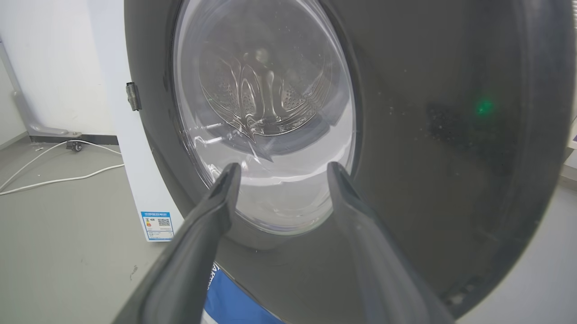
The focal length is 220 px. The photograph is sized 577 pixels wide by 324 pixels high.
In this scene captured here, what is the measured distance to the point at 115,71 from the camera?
0.381 meters

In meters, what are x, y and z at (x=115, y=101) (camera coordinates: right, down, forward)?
(-0.321, -0.100, 0.408)

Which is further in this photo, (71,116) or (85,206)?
(71,116)

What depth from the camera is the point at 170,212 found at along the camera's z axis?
565 mm

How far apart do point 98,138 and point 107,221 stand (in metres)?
0.576

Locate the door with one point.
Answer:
(428,135)

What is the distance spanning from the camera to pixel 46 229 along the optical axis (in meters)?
0.640

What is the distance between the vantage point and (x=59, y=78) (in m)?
0.888

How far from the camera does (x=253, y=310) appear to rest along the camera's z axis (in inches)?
16.87

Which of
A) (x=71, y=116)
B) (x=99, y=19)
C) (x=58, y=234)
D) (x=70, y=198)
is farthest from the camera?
(x=71, y=116)

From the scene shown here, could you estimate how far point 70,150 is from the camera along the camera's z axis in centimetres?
99.5

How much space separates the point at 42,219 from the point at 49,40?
0.685 meters

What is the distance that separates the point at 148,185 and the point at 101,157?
2.307 ft

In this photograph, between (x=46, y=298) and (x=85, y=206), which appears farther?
(x=85, y=206)

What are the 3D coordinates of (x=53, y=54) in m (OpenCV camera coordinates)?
(-0.934, -0.402, 0.839)

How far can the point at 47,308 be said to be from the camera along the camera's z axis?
467 millimetres

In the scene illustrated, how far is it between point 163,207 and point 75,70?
0.815 meters

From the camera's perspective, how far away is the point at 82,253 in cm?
59.5
